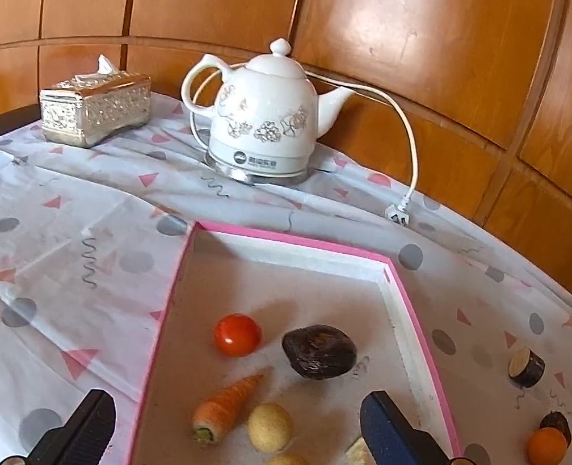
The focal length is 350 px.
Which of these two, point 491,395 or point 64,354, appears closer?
point 64,354

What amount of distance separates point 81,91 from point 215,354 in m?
0.445

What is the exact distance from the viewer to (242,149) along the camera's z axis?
44.3 cm

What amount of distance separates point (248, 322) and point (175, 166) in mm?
291

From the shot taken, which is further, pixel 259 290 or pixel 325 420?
pixel 259 290

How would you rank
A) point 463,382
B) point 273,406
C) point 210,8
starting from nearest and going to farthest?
point 273,406, point 463,382, point 210,8

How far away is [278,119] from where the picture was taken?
423 millimetres

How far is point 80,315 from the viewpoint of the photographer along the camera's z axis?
21.2cm

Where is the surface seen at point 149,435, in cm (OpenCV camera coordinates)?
(-7.2, 10.8, 15.3)

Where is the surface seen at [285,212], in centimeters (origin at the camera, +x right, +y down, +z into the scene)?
(-0.1, -2.2, 37.5)

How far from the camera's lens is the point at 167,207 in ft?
1.166

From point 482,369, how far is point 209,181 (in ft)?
1.196

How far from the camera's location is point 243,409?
186 mm

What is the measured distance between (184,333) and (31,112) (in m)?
0.704

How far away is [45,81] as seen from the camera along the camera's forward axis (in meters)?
0.757

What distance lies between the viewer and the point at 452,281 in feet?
1.251

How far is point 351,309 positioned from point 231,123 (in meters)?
0.278

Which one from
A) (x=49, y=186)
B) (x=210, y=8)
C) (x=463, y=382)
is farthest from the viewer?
(x=210, y=8)

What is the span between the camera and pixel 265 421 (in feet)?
0.532

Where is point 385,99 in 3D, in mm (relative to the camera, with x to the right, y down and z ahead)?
(160, -212, 509)

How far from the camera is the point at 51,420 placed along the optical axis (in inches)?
5.59

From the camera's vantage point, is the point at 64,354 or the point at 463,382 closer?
the point at 64,354

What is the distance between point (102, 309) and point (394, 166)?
0.475 metres
